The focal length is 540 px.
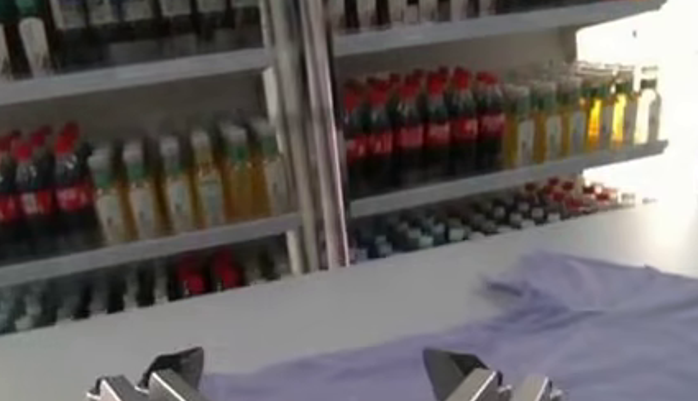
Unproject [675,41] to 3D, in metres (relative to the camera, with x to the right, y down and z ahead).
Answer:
(1.221, -0.593, 2.233)

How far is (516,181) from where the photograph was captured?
135.4 centimetres

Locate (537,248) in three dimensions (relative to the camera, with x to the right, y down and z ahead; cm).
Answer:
(23.1, 6.1, 70.1)

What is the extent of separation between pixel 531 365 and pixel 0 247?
1.035 metres

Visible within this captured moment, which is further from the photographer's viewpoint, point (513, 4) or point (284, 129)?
point (513, 4)

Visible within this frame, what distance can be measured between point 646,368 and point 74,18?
1.083m

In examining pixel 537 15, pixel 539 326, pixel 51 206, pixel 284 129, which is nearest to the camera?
pixel 539 326

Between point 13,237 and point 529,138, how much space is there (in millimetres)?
1189

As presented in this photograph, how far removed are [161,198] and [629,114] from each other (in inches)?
45.62

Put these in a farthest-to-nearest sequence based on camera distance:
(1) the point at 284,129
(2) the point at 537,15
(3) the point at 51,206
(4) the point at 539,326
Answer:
(2) the point at 537,15, (1) the point at 284,129, (3) the point at 51,206, (4) the point at 539,326

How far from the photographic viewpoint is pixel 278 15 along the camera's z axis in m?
1.141

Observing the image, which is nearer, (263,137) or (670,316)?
(670,316)

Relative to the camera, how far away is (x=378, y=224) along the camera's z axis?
1.502 meters

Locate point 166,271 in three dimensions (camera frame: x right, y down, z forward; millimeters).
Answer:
(-458, 179, 1309)

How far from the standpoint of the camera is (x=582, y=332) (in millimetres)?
507

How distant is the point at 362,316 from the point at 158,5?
0.844 metres

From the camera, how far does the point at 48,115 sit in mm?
1289

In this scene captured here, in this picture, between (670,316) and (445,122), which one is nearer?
(670,316)

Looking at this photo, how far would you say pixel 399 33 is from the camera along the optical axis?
4.102 feet

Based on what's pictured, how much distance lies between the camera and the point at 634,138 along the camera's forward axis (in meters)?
1.472

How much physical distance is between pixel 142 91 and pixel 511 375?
120.0 cm

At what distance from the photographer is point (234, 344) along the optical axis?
1.731ft

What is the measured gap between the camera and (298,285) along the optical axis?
647mm
